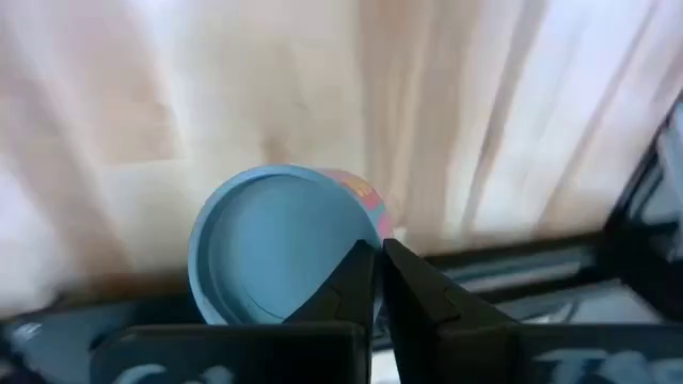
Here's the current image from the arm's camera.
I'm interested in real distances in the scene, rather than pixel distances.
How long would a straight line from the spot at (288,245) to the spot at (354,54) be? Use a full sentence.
The segment joining the spot at (288,245) and the spot at (354,54) has a length of 10.2 cm.
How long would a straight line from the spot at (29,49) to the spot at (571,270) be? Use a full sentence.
The segment joining the spot at (29,49) and the spot at (571,270) has a length of 39.0 cm.
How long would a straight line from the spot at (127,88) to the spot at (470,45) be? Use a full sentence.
The segment joining the spot at (127,88) and the spot at (470,45) has a length of 16.9 cm.
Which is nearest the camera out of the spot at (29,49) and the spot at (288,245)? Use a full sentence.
Of the spot at (29,49) and the spot at (288,245), the shallower in depth is the spot at (288,245).
